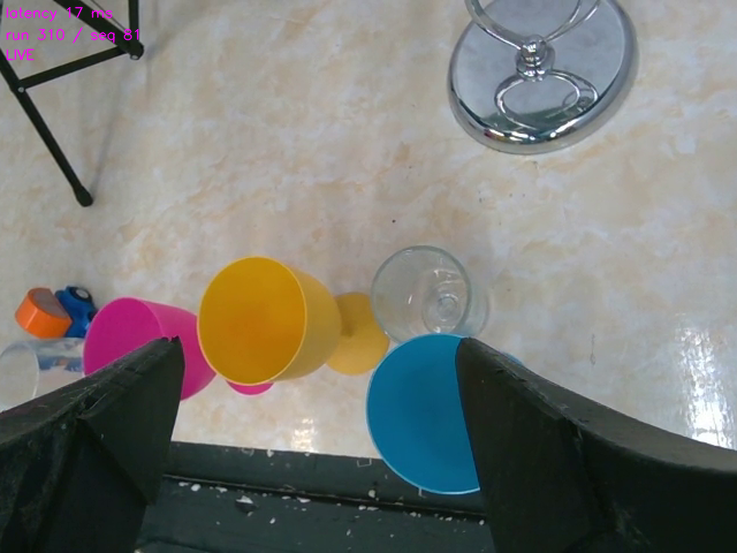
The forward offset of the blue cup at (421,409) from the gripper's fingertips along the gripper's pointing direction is 4.4 cm.
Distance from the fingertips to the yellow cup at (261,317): 20.7 cm.
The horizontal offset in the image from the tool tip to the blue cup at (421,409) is 5.6 cm right.
